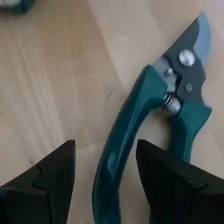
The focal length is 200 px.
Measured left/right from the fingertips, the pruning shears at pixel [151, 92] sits 1.1 in to the right.
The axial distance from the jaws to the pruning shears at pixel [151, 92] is 0.8 in.
